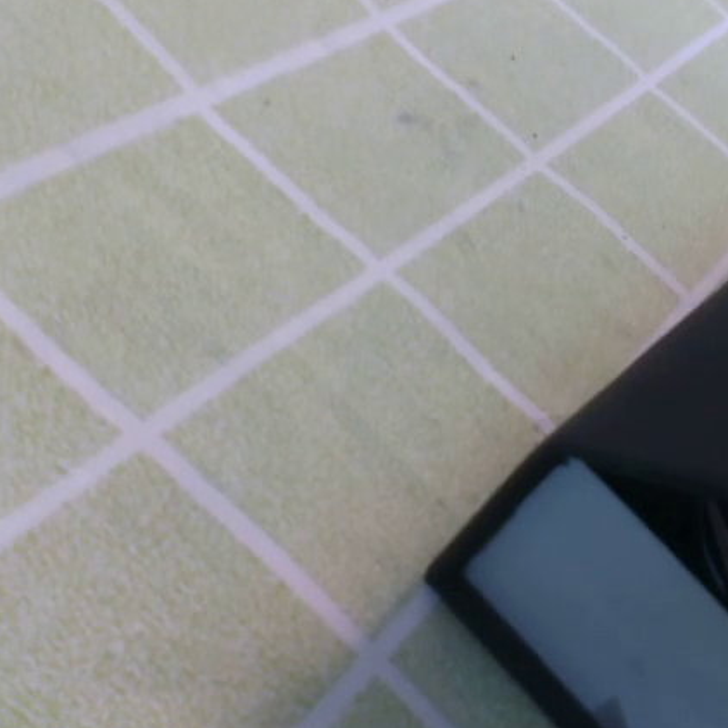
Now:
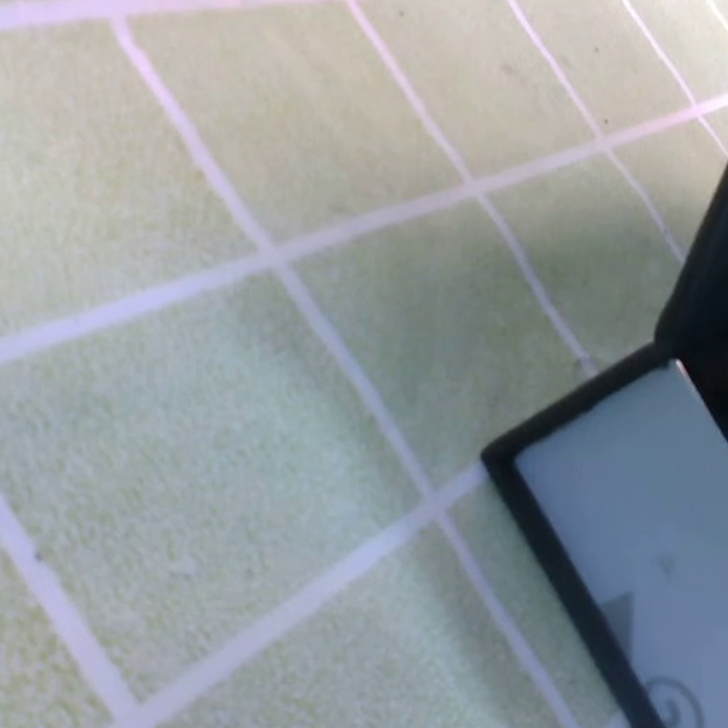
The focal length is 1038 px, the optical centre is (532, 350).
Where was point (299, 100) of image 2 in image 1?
[154, 246]
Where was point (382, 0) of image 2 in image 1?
[241, 96]
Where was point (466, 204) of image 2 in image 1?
[373, 292]
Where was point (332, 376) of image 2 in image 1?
[229, 549]
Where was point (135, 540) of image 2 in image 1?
out of view
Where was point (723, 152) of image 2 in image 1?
[688, 119]
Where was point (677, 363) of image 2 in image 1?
[578, 452]
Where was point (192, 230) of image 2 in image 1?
[41, 438]
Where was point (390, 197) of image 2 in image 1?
[278, 317]
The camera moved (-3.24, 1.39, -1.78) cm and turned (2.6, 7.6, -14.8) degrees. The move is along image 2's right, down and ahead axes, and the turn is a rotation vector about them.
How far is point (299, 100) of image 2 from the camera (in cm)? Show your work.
In image 1: (154, 246)
Lens distortion: small
Without the rotation = (154, 246) rotated by (-2.6, -7.6, 14.8) degrees = (30, 172)
Disparity in x = 30 - 299 = -269 px
Pixels from centre = 30 - 532 = -502 px
Depth = (focal length × move right - pixels from centre × move ahead) / disparity = (1038 × (-3.24) - (-502) × (-1.78)) / (-269) = (-3363.12 - 893.56) / (-269) = -4256.68 / (-269) = 15.8 cm
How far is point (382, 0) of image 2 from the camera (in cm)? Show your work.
In image 1: (241, 96)
Lens distortion: small
Without the rotation = (241, 96) rotated by (-2.6, -7.6, 14.8) degrees = (164, 50)
Disparity in x = 164 - 382 = -218 px
Pixels from centre = 164 - 532 = -368 px
Depth = (focal length × move right - pixels from centre × move ahead) / disparity = (1038 × (-3.24) - (-368) × (-1.78)) / (-218) = (-3363.12 - 655.04) / (-218) = -4018.16 / (-218) = 18.4 cm
